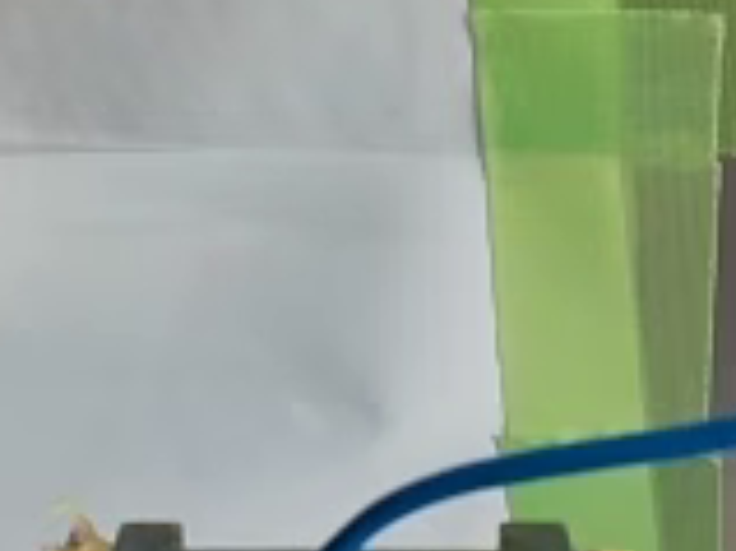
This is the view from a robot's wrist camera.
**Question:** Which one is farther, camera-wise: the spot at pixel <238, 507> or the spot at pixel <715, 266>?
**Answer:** The spot at pixel <238, 507>

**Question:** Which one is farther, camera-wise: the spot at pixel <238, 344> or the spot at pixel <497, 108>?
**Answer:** The spot at pixel <238, 344>

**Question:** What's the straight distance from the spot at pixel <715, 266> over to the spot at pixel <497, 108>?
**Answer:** About 0.047 meters

